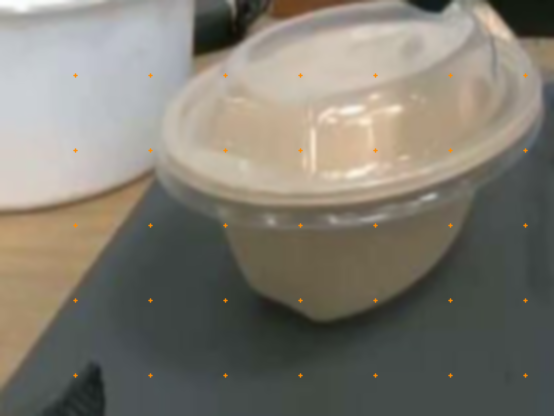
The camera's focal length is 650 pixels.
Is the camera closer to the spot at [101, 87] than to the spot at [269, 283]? No
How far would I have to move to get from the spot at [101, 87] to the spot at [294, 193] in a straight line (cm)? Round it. Close to 19 centimeters.
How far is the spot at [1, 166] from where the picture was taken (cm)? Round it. That's 37 centimeters.
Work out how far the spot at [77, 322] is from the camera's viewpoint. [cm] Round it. Roughly 29 centimeters.
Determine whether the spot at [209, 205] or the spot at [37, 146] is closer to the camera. Closer: the spot at [209, 205]
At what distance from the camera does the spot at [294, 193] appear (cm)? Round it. 22 centimeters or so.
